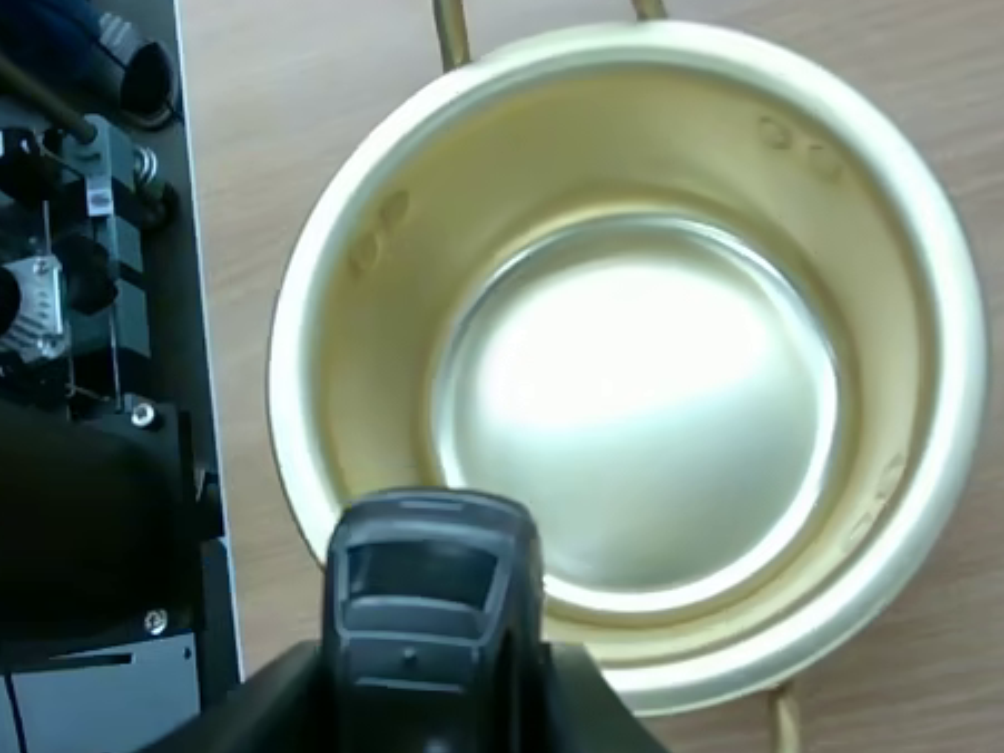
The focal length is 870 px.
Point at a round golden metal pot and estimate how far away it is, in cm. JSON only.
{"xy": [635, 281], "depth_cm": 27.0}
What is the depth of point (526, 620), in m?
0.106
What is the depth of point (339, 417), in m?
0.241
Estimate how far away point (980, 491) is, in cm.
25.7
